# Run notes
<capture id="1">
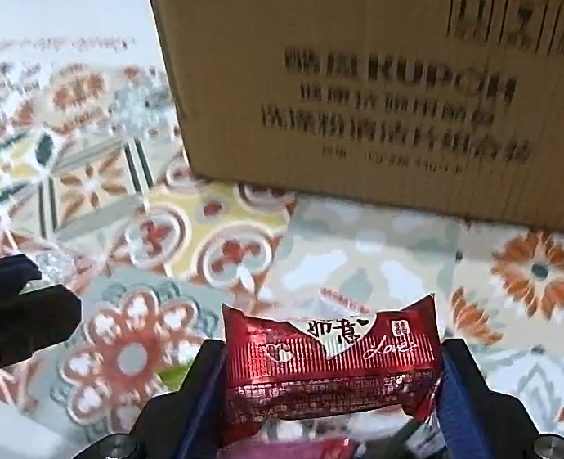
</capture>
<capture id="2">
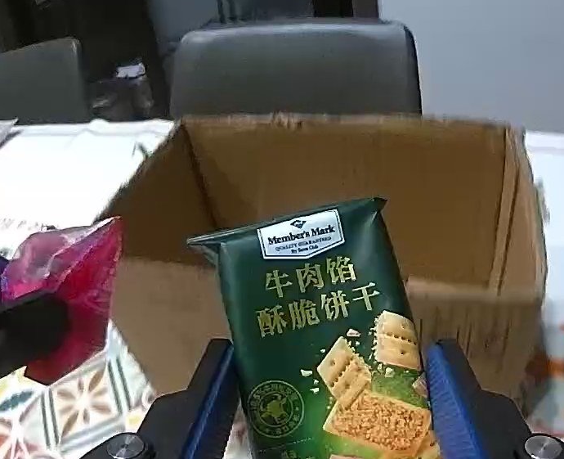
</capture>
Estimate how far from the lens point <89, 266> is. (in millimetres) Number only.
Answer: 141
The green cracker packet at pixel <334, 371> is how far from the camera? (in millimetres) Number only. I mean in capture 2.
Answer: 109
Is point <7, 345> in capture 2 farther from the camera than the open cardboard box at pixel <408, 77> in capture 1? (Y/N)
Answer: N.
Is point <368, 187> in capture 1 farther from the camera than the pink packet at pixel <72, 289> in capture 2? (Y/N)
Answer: Y.
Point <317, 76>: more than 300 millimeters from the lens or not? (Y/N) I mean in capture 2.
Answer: Y.
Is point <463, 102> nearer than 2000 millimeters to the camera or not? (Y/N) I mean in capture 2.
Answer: Y.
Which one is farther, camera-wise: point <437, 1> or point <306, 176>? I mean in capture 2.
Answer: point <437, 1>
